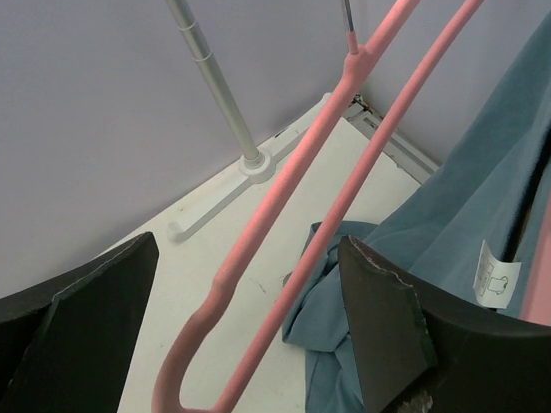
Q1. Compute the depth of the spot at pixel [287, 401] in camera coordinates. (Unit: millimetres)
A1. 486 millimetres

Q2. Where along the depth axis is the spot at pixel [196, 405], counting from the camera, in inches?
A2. 20.2 inches

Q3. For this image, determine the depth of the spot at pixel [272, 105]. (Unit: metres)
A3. 0.669 metres

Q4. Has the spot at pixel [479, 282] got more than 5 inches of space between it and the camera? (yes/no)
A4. yes

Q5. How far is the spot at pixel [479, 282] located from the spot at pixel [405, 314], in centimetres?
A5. 12.5 centimetres

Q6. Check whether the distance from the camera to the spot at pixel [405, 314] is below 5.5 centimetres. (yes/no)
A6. no

